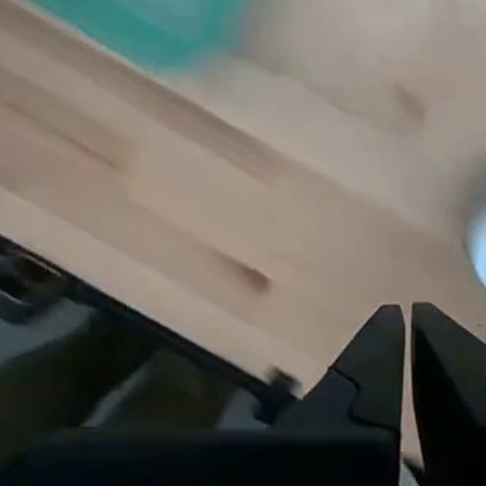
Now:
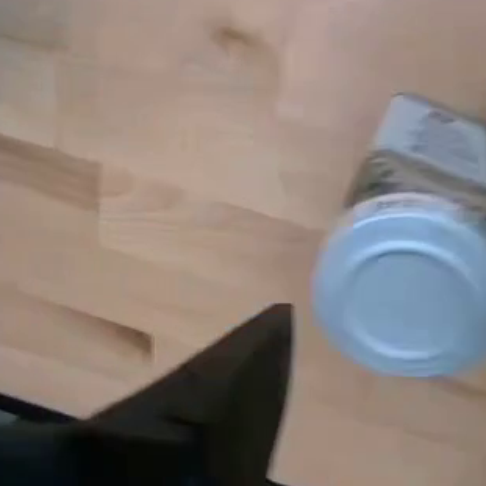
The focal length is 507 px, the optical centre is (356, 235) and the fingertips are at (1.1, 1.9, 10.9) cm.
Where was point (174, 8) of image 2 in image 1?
[374, 71]
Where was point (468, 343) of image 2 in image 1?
out of view
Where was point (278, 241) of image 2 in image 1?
[393, 232]
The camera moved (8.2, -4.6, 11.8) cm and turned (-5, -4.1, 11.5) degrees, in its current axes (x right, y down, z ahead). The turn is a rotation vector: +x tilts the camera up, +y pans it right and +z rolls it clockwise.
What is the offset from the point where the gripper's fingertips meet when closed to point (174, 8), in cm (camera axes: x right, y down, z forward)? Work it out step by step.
In image 1: (374, 71)
Lens distortion: small
Without the rotation = (374, 71) rotated by (5, 4.1, -11.5) degrees = (373, 16)
Shift in x = 373 - 174 = 199 px
Pixels from centre = 373 - 356 = 17 px
Depth = (focal length × move right - pixels from centre × move ahead) / shift = (507 × 8.2 - 17 × 11.8) / 199 = (4157.4 - 200.6) / 199 = 3956.8 / 199 = 19.9 cm
Right of the camera = (x - centre x) × depth / focal length = (174 - 356) × 19.9 / 507 = -7.1 cm
Down from the camera = (y - centre y) × depth / focal length = (8 - 235) × 19.9 / 507 = -8.9 cm
From the fingertips = (right, down, depth) - fingertips = (-7.1, -8.9, 19.9) - (1.1, 1.9, 10.9) = (-8.2, -10.8, 9.0) cm
Is that point where the fingertips would close? no
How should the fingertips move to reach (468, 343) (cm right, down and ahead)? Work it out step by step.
In image 1: out of view, so can't triangulate
Depth by eye ≈ 12.0 cm
Right of the camera = (x - centre x) × depth / focal length = (468 - 356) × 12.0 / 507 = 2.7 cm
Down from the camera = (y - centre y) × depth / focal length = (343 - 235) × 12.0 / 507 = 2.6 cm
From the fingertips = (right, down, depth) - fingertips = (2.7, 2.6, 12.0) - (1.1, 1.9, 10.9) = (1.6, 0.7, 1.1) cm
Is that point where the fingertips would close? maybe
